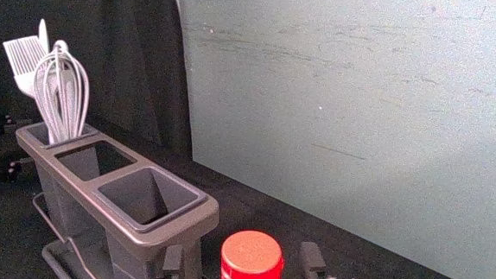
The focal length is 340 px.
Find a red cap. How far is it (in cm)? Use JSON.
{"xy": [252, 262], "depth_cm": 15.6}
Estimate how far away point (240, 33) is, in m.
0.831
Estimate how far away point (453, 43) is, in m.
0.544
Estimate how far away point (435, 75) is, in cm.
57.5
